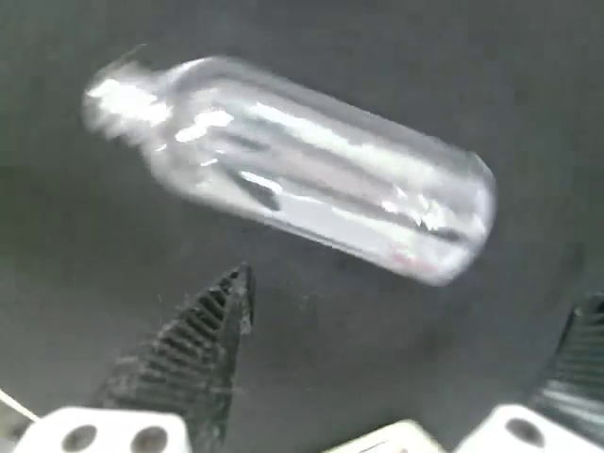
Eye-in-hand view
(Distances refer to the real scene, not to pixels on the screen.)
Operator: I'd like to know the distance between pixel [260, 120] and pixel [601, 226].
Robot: 5.0 in.
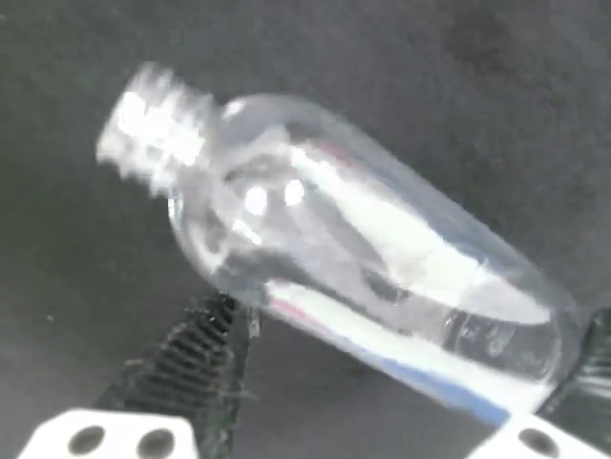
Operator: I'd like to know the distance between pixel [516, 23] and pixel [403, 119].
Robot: 1.2 in.
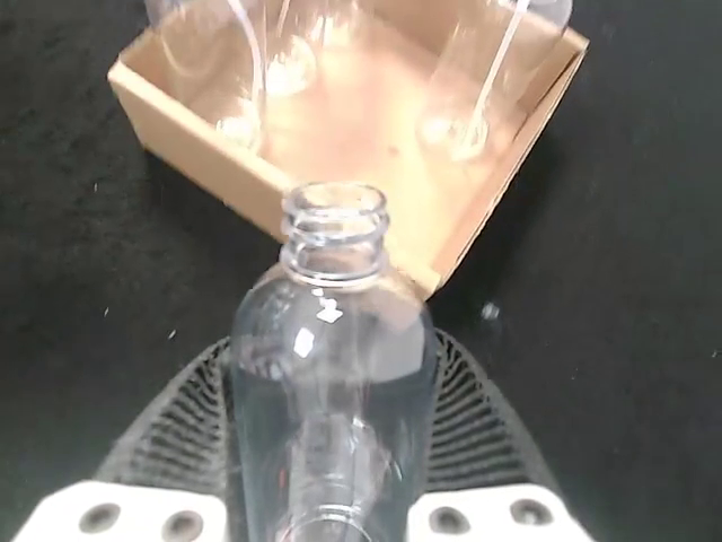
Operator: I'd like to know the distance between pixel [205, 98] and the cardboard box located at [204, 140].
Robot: 2.7 in.
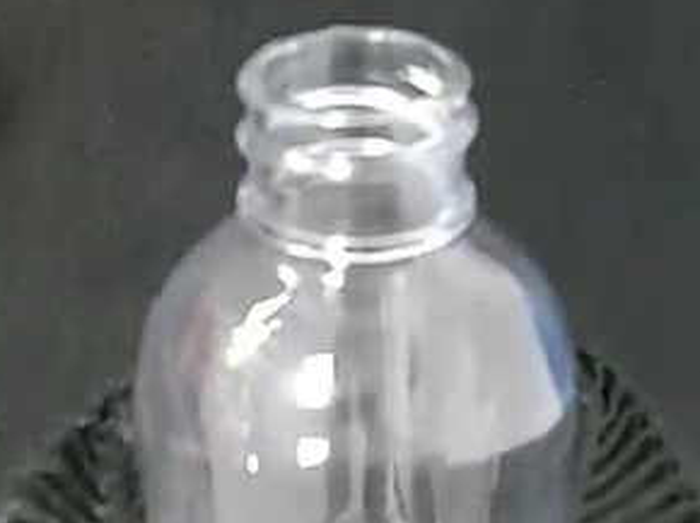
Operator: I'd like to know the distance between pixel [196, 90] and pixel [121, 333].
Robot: 2.0 in.
